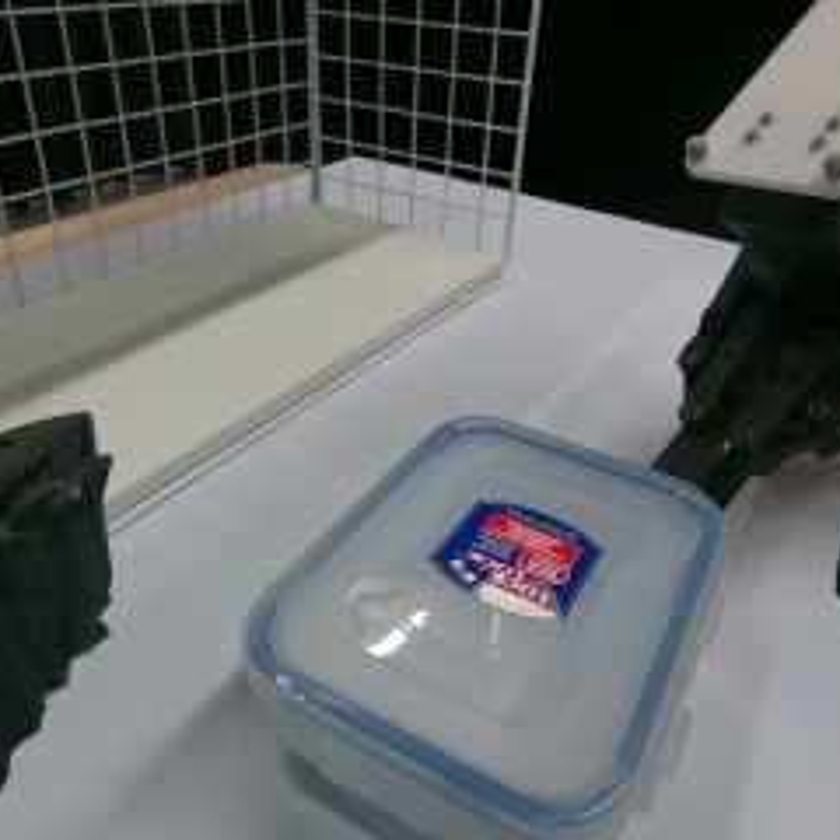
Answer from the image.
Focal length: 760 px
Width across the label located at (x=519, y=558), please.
I'd estimate 36 mm.
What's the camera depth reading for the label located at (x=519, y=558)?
196 mm.
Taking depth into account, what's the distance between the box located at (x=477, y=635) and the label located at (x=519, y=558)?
Just about 28 mm.
